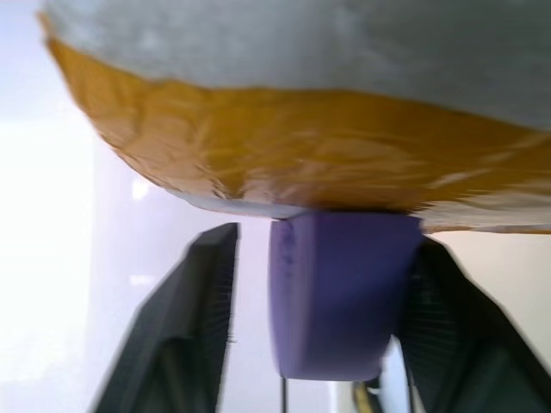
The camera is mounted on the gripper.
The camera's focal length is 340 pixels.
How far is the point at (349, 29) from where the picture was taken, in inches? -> Approximately 1.5 in
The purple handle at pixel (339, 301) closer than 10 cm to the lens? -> Yes
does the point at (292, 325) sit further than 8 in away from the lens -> No
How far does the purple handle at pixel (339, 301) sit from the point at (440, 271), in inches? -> Approximately 0.9 in
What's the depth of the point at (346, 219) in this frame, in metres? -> Approximately 0.073 m
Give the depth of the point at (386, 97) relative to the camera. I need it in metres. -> Approximately 0.042 m
